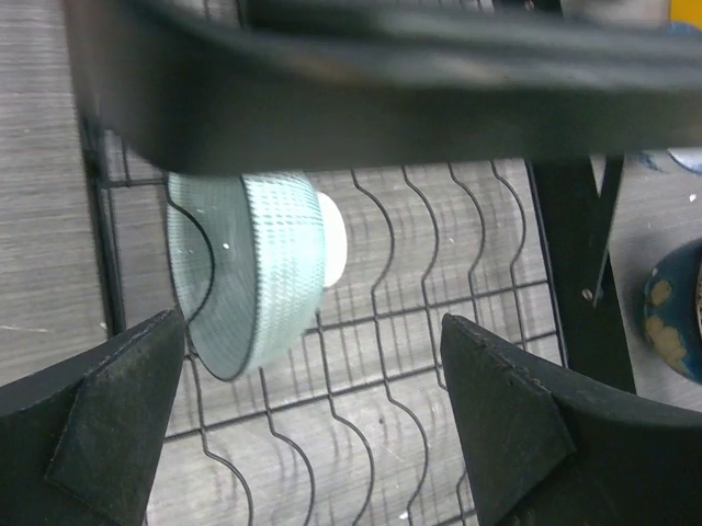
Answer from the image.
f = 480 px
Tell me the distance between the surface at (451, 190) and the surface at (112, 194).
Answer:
21.1 cm
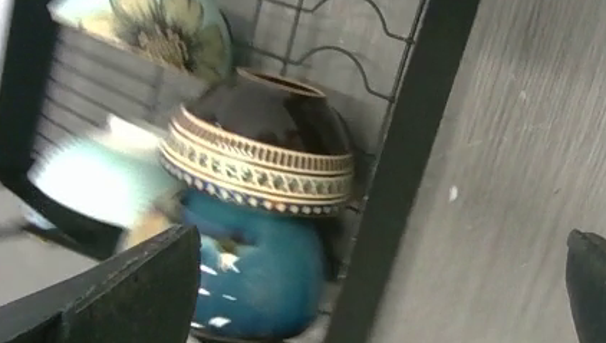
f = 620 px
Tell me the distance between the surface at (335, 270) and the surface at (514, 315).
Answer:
11.1 cm
